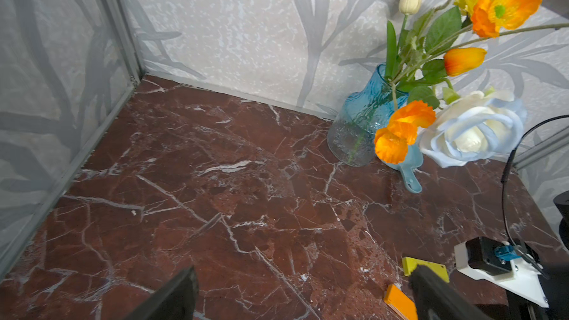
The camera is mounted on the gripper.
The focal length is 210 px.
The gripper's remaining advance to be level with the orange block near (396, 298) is 158 millimeters.
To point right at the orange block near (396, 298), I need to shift 154 millimeters right and 275 millimeters down.
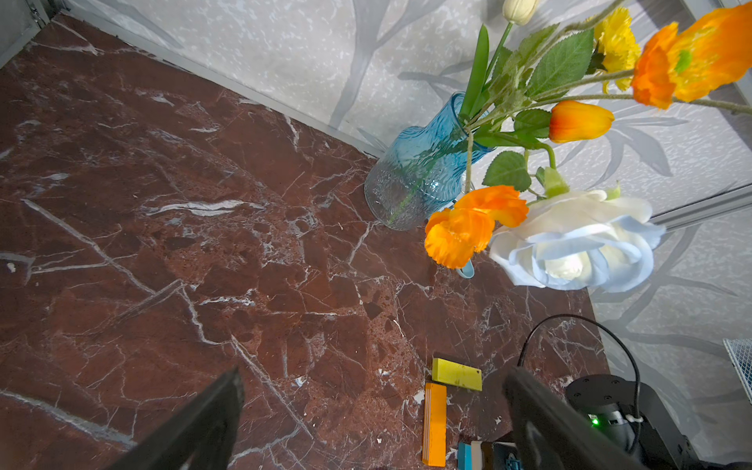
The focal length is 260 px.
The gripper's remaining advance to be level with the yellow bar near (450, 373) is 202 millimeters.
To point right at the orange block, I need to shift 82 millimeters right and 284 millimeters down.
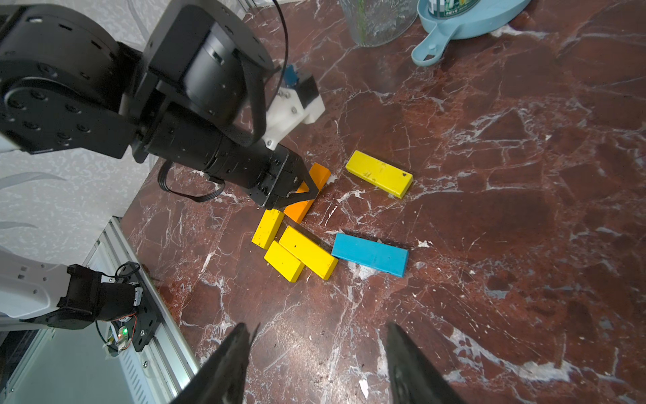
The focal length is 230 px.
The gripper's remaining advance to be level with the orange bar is 267 millimeters.
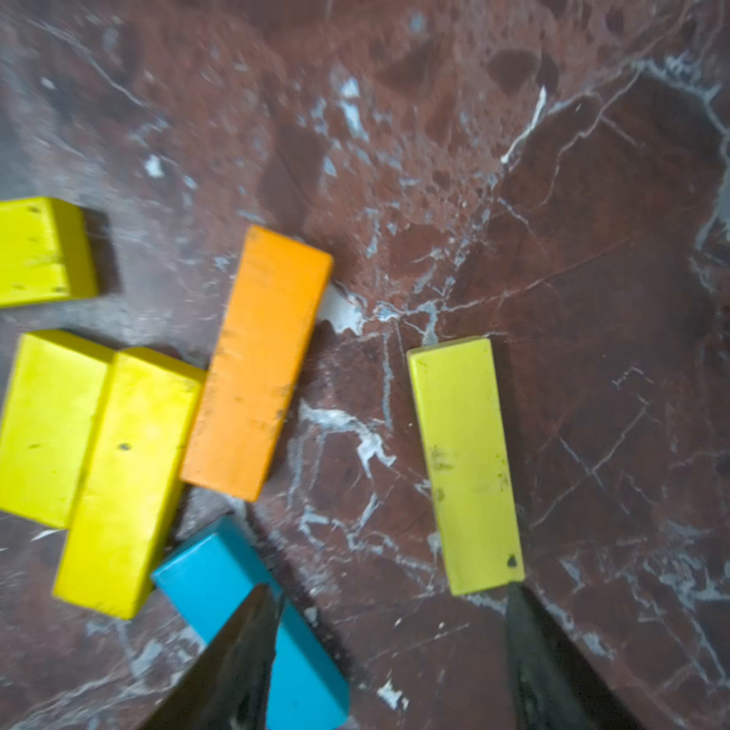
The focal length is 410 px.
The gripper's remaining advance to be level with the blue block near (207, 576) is 41 millimeters.
